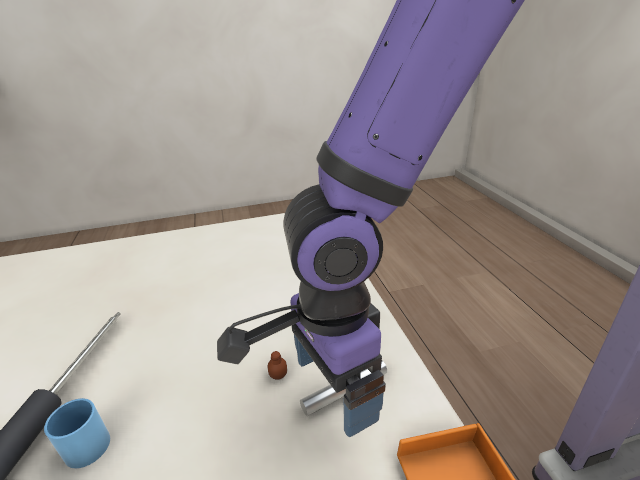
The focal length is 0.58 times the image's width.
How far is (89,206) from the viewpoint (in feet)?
7.928

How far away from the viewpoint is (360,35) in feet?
7.706

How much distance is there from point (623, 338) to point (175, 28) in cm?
234.5

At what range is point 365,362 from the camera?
14.23 inches

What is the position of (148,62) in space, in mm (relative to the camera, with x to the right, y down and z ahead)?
(-954, -988, 2127)

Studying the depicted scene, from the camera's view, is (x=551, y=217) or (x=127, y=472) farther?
(x=551, y=217)

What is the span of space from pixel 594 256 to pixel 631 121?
653 millimetres

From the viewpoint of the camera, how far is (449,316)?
1644mm

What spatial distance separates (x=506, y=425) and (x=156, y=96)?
2.323 meters

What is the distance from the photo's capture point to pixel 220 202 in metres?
2.631

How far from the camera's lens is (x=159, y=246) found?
83.0 cm

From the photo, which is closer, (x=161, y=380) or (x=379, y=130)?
(x=379, y=130)

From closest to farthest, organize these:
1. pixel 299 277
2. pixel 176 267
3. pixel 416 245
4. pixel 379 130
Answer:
pixel 379 130, pixel 299 277, pixel 176 267, pixel 416 245

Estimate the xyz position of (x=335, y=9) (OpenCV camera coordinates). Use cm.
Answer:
(9.1, -135.3, 224.4)

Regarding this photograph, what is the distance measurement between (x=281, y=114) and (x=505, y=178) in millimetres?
1565

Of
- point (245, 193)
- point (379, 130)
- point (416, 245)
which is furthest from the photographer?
point (245, 193)

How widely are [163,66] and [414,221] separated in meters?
1.725

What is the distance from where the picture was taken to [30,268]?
775 millimetres

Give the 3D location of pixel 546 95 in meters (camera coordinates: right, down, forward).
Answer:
(1.285, -0.820, 2.169)

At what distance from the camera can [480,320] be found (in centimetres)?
161.5

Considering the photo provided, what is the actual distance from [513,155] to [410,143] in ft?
8.437

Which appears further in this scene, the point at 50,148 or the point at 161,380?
the point at 50,148

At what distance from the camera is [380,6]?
230.0 centimetres
